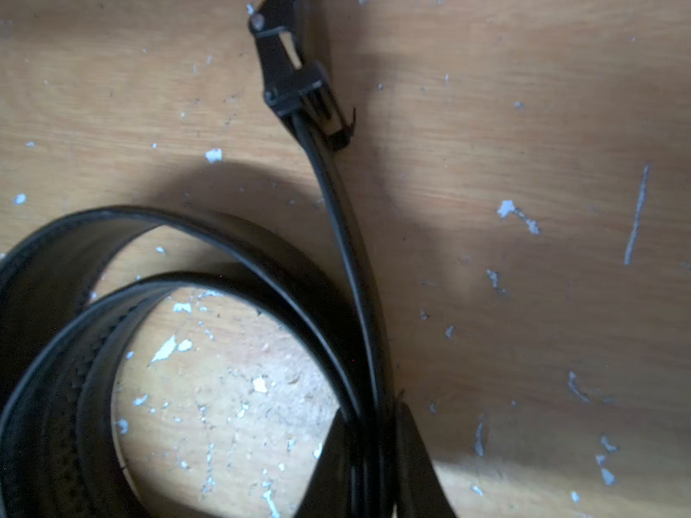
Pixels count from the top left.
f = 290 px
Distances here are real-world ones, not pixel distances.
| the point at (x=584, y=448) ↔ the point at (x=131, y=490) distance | 18.7 centimetres |
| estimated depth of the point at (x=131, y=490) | 13.6 centimetres |
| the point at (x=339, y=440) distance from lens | 7.9 centimetres |
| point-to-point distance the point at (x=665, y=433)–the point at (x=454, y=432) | 6.9 centimetres |
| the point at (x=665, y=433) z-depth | 9.2 centimetres |
